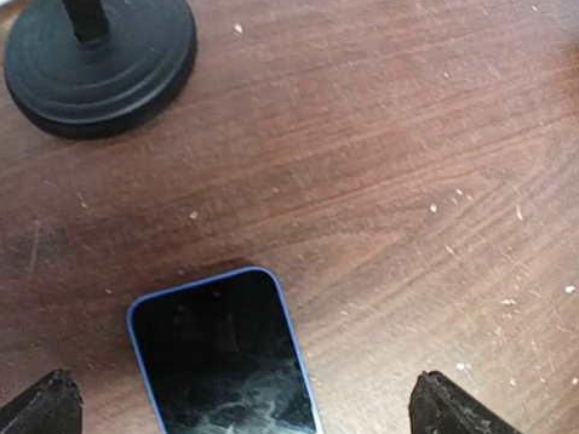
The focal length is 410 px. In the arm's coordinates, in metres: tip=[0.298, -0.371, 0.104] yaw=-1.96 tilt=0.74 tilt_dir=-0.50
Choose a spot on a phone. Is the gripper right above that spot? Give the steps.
Phone: pixel (216, 349)
Where the gripper would land: (228, 363)
Offset right in the image ≈ -0.006 m
Offset up in the image ≈ 0.006 m
Image right, in the arm's axes = (cos(yaw), sin(yaw)) = (cos(-1.96), sin(-1.96)) = (-0.379, -0.925)
Image up, in the arm's axes = (-sin(yaw), cos(yaw)) = (0.925, -0.379)
Move = offset right × image right + offset up × image up = -0.006 × (-0.379, -0.925) + 0.006 × (0.925, -0.379) = (0.008, 0.003) m
Goal = tip + move = (0.298, -0.371) + (0.008, 0.003) = (0.306, -0.368) m
Length of the move = √(0.008² + 0.003²) = 0.009 m
Lined up (within 0.02 m)? 0.009 < 0.02, so yes
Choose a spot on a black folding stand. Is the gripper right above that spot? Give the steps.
Black folding stand: pixel (92, 70)
Where the gripper would land: (228, 363)
Offset right in the image ≈ -0.073 m
Offset up in the image ≈ 0.138 m
Image right, in the arm's axes = (cos(yaw), sin(yaw)) = (cos(-1.96), sin(-1.96)) = (-0.379, -0.925)
Image up, in the arm's axes = (-sin(yaw), cos(yaw)) = (0.925, -0.379)
Move = offset right × image right + offset up × image up = -0.073 × (-0.379, -0.925) + 0.138 × (0.925, -0.379) = (0.155, 0.015) m
Goal = tip + move = (0.298, -0.371) + (0.155, 0.015) = (0.453, -0.356) m
Length of the move = √(0.155² + 0.015²) = 0.156 m
Lined up (within 0.02 m)? 0.156 ≥ 0.02, so no
